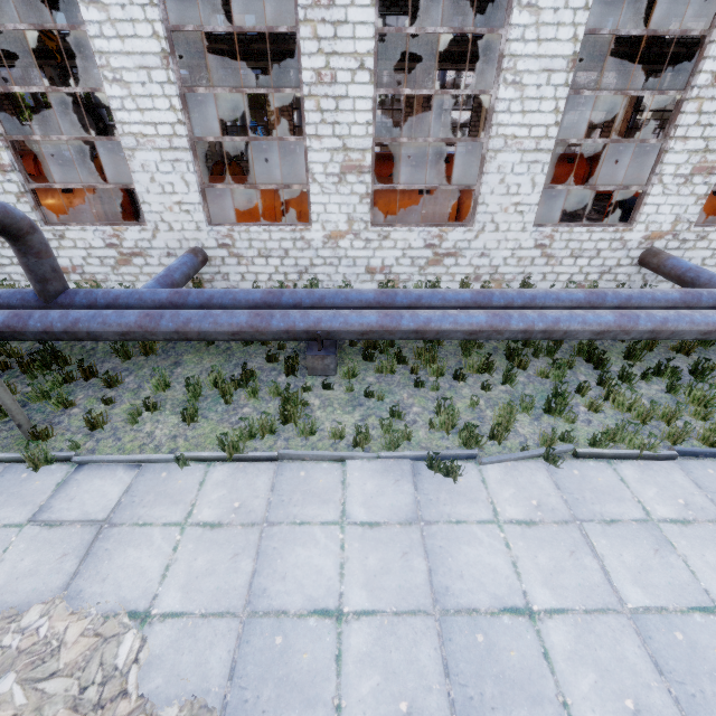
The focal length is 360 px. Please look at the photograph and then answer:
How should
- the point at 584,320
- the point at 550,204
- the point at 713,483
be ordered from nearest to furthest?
the point at 713,483, the point at 584,320, the point at 550,204

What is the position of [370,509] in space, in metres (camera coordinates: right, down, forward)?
(0.17, 2.00, 4.71)

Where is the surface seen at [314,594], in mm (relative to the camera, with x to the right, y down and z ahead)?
(-467, 2568, 3885)

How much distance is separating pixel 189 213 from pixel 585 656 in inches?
448

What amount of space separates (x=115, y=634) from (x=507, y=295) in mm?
7883

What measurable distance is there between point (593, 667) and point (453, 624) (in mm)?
1291

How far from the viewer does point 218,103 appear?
23.2 m

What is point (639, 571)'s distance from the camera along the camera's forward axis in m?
4.09

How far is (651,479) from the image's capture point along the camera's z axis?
5152 millimetres

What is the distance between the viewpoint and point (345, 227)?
9891 mm

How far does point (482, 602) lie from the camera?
12.6ft

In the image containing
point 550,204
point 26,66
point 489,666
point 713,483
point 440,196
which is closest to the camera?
point 489,666

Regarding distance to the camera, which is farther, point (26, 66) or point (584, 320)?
point (26, 66)

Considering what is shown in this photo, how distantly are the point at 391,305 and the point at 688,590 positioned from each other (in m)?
5.86

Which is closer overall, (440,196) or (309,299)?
(309,299)

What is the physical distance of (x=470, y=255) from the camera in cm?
1037

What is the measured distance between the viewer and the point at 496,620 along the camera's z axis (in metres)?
3.69

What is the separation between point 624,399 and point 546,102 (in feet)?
23.1

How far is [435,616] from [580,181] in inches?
1020

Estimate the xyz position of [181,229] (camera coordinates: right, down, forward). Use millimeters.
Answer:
(-4864, -3536, 9883)

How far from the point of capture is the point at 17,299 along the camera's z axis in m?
7.36

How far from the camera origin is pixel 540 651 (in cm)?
348

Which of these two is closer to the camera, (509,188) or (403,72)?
(509,188)
